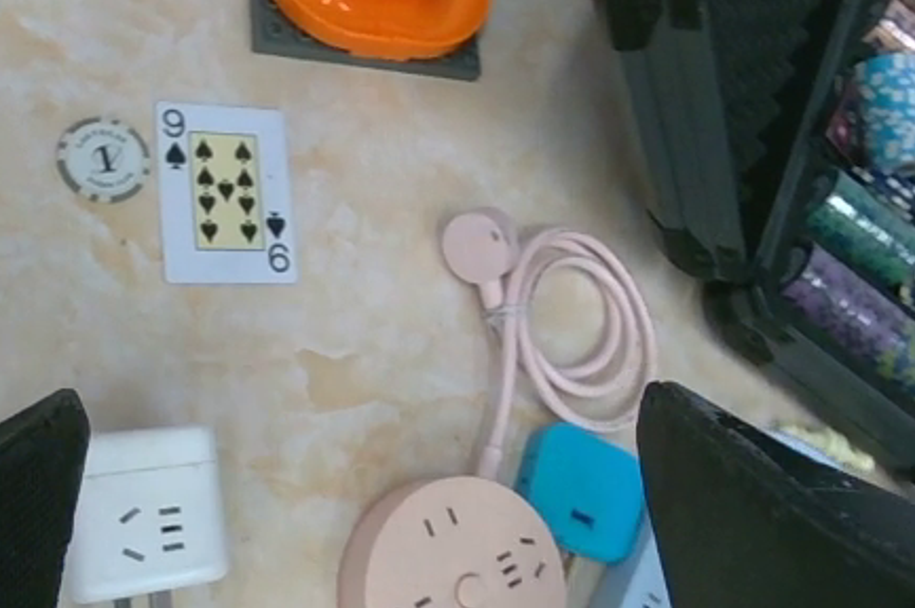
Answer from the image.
how much further does the gripper need to advance to be level with the round pink plastic socket at pixel column 451, row 592
Reply in plain English. Answer: Around 2.9 inches to go.
how much to nudge the hand left or right for the round pink plastic socket at pixel column 451, row 592
Reply in plain English. Answer: 1.4 inches to the right to line up with the round pink plastic socket at pixel column 451, row 592.
